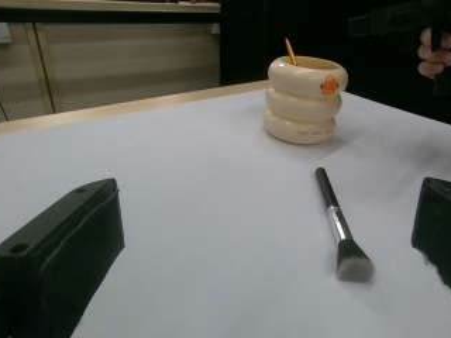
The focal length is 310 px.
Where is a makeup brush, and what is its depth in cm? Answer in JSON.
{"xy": [354, 264], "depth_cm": 20.9}
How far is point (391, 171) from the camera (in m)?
0.36
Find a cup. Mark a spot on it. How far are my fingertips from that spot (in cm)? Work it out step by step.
Where the fingertips would meet: pixel (263, 186), depth ≈ 11.2 cm
Cup: pixel (302, 96), depth ≈ 37.0 cm
Forward = object depth - fingertip depth = 37.0 - 11.2 = 25.8 cm
Right of the fingertips ≈ 7.2 cm
Down from the fingertips ≈ -9.4 cm
Total distance = sqrt(forward^2 + right^2 + down^2) = sqrt(25.8^2 + 7.2^2 + (-9.4)^2) = 28.4 cm
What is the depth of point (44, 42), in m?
1.26
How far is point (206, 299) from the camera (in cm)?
19.4
